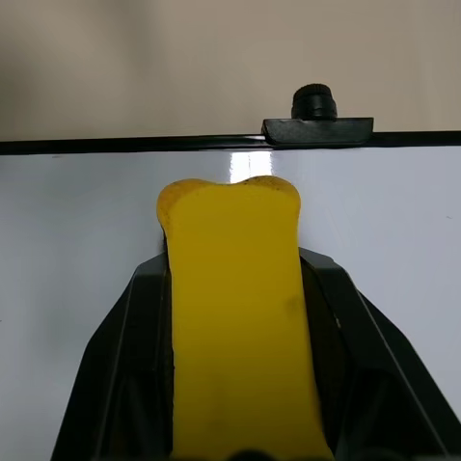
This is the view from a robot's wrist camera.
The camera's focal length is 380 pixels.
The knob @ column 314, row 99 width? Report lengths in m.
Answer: 0.013 m
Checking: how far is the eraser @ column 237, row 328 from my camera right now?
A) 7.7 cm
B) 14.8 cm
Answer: A
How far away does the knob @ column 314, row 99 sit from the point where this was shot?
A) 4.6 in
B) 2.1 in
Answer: A
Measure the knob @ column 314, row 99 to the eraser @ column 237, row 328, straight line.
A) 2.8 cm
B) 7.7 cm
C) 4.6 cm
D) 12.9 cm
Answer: B
